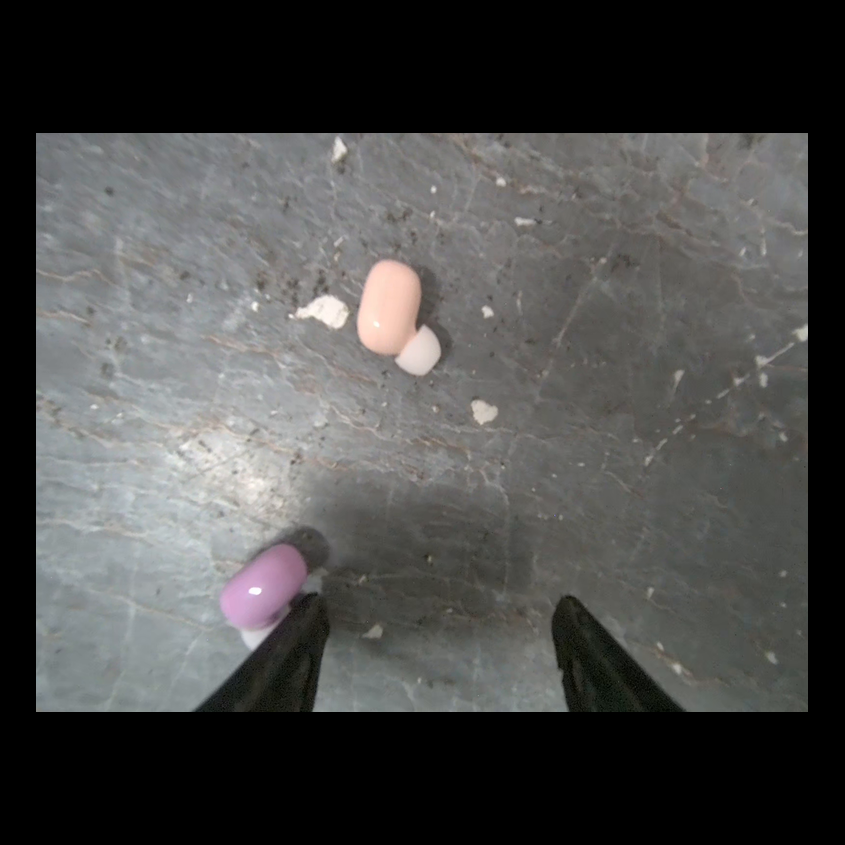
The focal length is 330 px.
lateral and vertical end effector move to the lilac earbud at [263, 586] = 4.6cm left, then 1.4cm up.
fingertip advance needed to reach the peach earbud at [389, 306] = 2.1cm.
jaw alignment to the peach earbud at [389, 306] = 1.2cm left, then 7.6cm up.
